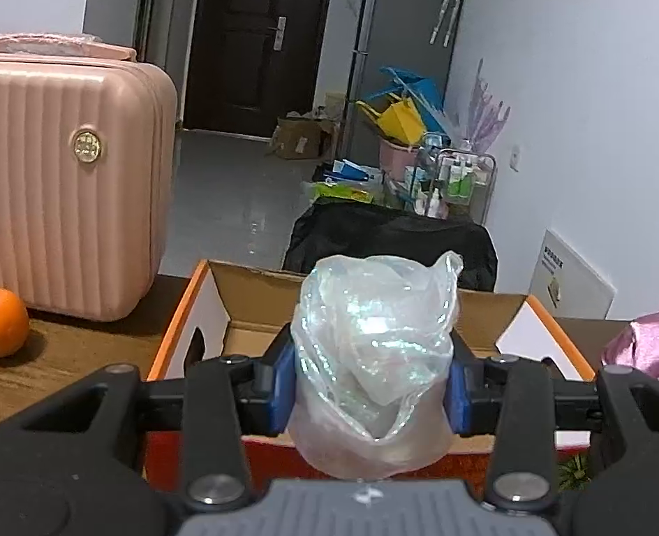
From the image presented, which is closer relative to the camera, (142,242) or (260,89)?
(142,242)

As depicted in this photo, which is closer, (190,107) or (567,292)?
(567,292)

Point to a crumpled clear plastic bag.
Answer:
(374,356)

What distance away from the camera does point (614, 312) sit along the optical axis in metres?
1.108

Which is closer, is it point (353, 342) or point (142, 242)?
point (353, 342)

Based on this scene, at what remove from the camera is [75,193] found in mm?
400

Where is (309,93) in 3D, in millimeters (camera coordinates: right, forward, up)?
(-194, 4551, 1573)

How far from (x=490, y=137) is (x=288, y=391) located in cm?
215.0

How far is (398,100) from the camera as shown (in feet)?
8.476

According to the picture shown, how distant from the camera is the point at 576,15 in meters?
1.348

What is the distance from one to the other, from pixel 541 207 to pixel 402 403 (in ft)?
5.229

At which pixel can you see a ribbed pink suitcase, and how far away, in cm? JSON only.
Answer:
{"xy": [25, 189], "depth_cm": 39.5}

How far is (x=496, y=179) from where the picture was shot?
1.968 m

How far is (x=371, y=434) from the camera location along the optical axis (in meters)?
0.125

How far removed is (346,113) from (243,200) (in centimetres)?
83.3

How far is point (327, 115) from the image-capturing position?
4417 millimetres

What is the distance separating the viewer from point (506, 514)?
2.28 inches

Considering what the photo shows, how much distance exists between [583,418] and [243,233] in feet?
8.962

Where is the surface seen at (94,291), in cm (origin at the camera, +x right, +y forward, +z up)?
(-21.2, 43.9, -2.6)
